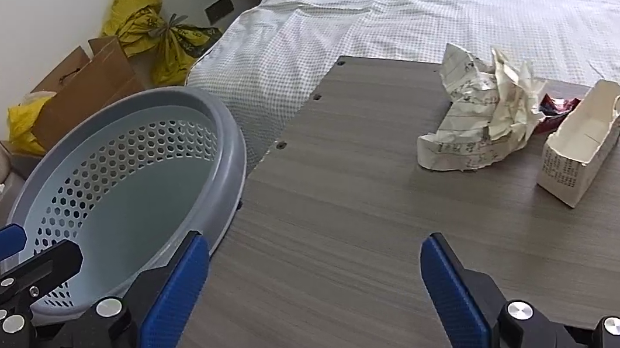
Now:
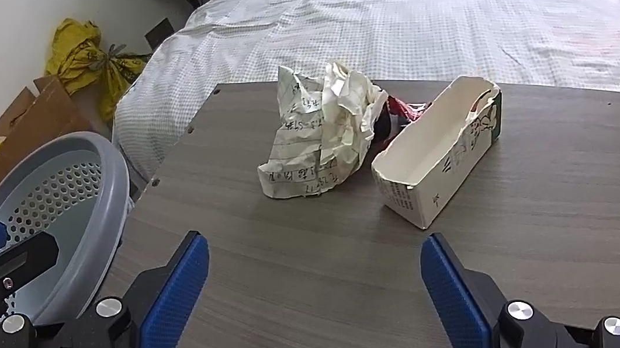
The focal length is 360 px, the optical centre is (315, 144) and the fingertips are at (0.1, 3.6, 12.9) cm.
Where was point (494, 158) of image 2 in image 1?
[617, 154]
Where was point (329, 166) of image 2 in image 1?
[496, 142]
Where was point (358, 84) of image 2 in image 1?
[527, 71]
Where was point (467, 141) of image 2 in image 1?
[611, 134]
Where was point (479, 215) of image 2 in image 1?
[611, 200]
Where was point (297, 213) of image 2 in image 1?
[452, 186]
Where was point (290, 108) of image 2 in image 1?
[464, 83]
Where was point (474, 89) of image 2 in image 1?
[611, 91]
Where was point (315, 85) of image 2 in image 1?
[482, 67]
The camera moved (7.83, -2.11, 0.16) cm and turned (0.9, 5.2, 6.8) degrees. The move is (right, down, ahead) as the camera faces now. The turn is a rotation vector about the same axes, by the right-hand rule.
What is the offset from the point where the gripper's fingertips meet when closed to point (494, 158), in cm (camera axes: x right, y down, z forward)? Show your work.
In image 1: (617, 154)
Lens distortion: too large to triangulate
Depth by eye ≈ 18.8 cm
Right of the camera ≈ 10.3 cm
Down from the camera ≈ 0.8 cm
From the fingertips = (right, down, depth) - fingertips = (10.3, 0.8, 18.8) - (0.1, 3.6, 12.9) = (10.2, -2.8, 5.9) cm
Would closing now pinch that exact spot? no
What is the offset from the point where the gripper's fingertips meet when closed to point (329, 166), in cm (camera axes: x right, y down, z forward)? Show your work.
In image 1: (496, 142)
Lens distortion: too large to triangulate
Depth by eye ≈ 19.8 cm
Right of the camera = (x - centre x) * depth / focal length = (329 - 315) * 19.8 / 360 = 0.8 cm
Down from the camera = (y - centre y) * depth / focal length = (166 - 144) * 19.8 / 360 = 1.2 cm
From the fingertips = (right, down, depth) - fingertips = (0.8, 1.2, 19.8) - (0.1, 3.6, 12.9) = (0.7, -2.4, 6.9) cm
Would closing now pinch that exact spot? no
